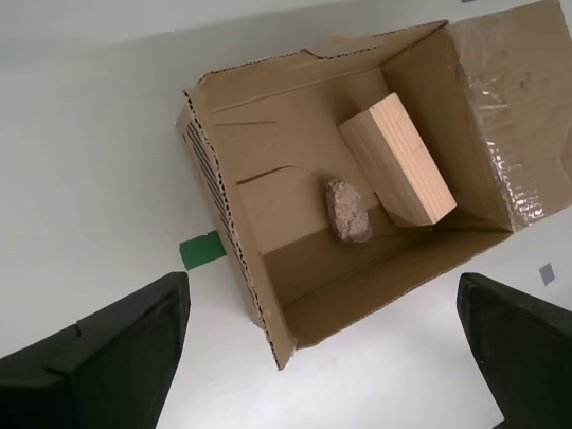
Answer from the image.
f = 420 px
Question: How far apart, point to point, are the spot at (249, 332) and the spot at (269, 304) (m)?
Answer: around 0.167 m

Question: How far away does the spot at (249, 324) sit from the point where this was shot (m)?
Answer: around 0.392 m

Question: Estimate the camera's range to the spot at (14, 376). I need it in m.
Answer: around 0.056 m

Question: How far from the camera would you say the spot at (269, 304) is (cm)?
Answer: around 23.8 cm

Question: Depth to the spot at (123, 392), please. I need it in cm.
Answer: around 7.2 cm

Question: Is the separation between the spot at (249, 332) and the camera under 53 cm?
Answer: yes

